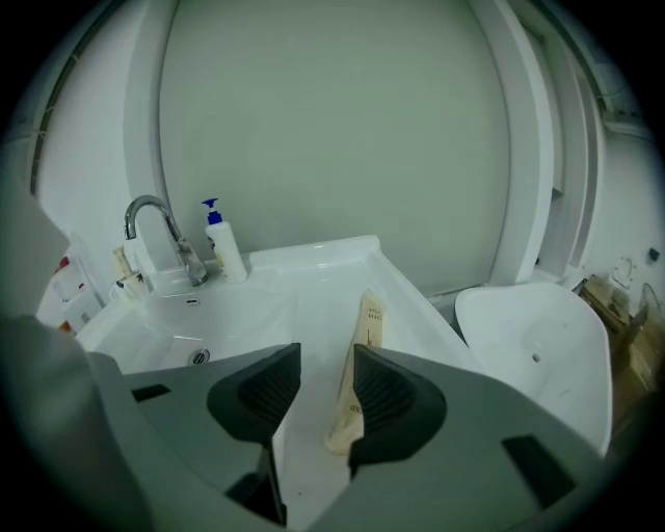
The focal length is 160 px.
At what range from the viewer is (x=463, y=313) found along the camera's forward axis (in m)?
0.347

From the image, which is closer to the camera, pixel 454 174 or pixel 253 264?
pixel 253 264

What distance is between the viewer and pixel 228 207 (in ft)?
1.548

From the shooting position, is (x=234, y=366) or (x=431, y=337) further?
(x=431, y=337)

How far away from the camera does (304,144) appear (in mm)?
408

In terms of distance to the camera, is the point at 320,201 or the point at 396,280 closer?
the point at 396,280

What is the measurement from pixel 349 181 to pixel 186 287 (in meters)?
0.592

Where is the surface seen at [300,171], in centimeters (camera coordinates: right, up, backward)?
(-9.1, 29.8, -44.5)

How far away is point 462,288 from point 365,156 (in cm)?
80.9

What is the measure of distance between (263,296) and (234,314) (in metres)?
0.099

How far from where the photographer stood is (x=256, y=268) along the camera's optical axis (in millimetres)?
392

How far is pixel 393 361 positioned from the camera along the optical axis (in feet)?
0.233

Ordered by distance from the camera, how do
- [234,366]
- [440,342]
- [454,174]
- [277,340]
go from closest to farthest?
[234,366] → [440,342] → [277,340] → [454,174]

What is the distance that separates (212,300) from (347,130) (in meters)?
0.620

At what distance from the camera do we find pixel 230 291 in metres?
0.339

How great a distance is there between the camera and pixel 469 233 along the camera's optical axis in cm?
55.9

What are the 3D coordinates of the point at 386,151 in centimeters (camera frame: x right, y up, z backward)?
(18.1, 37.3, -42.3)

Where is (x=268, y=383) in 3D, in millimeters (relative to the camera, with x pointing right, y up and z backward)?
(-30, -58, -64)

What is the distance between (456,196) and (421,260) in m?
0.298

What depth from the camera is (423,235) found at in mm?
557

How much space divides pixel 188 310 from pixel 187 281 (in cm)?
9.9

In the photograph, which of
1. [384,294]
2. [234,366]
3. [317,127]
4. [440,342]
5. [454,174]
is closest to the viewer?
[234,366]

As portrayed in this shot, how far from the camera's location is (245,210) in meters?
0.484
